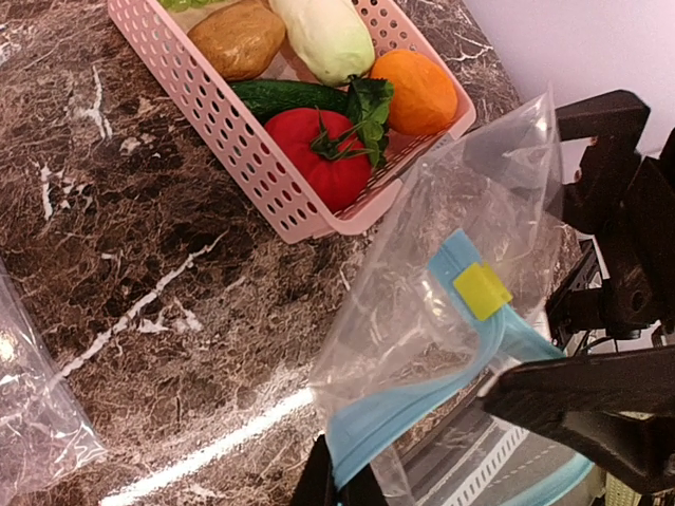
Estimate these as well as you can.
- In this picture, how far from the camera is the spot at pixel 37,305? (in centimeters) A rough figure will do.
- Roughly 18 cm.
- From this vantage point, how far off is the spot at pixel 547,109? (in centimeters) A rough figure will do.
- Roughly 11 cm.
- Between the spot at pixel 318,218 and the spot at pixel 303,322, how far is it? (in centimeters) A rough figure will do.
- Roughly 10 cm.
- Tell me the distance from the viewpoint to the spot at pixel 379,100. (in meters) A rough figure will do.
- Roughly 0.24 m.
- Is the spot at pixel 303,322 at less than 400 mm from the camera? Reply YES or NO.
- YES.
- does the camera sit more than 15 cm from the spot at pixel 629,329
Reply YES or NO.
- YES.
